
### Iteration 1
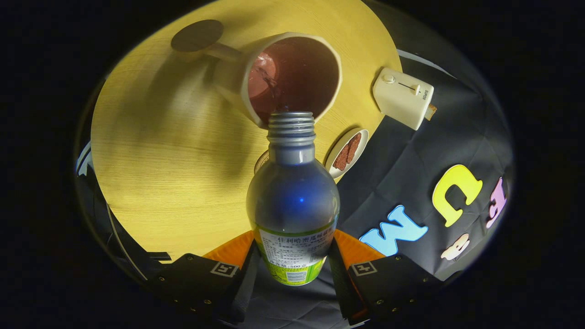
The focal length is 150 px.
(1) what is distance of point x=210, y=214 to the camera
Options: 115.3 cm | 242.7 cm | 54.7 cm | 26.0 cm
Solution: 26.0 cm

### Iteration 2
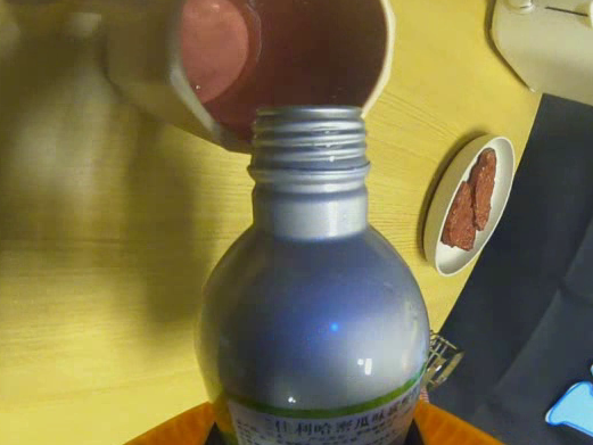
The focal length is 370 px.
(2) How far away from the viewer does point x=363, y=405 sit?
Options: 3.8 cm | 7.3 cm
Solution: 7.3 cm
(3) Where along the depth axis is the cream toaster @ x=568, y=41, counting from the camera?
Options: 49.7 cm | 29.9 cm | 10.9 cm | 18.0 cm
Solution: 29.9 cm
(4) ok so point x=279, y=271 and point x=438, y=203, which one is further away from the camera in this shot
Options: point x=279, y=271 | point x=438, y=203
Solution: point x=438, y=203
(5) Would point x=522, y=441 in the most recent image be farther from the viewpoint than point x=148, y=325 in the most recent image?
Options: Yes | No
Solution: Yes
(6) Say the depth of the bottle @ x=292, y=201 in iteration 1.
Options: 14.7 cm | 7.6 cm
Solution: 7.6 cm
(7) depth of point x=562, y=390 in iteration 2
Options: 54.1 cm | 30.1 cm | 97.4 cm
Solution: 54.1 cm
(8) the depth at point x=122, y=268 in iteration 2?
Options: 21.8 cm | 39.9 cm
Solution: 21.8 cm
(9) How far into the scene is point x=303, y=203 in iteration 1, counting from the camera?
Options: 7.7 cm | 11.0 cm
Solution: 7.7 cm
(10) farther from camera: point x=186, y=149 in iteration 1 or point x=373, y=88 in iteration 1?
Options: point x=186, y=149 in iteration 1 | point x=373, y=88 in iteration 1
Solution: point x=373, y=88 in iteration 1
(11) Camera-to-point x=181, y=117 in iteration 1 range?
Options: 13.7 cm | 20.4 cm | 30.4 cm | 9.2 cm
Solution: 13.7 cm
